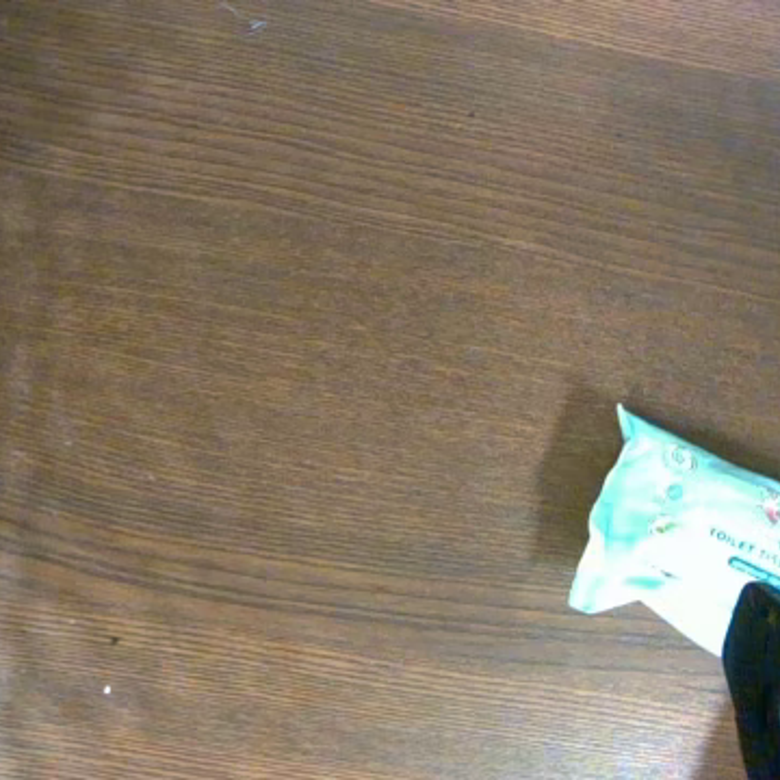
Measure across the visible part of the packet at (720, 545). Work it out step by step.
True size ≈ 6.8 cm
Edges: (682, 630), (753, 472)
Apparent size = √((753 - 682)² + (630 - 472)²) = 173 px
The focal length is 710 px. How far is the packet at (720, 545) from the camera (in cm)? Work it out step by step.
Distance = focal length × true size / apparent size = 710 × 6.8 / 173 = 27.9 cm
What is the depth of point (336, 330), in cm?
30.1
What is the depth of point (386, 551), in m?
0.291
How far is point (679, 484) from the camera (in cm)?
27.0
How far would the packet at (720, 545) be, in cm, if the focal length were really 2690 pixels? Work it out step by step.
Distance = focal length × true size / apparent size = 2690 × 6.8 / 173 = 105.7 cm
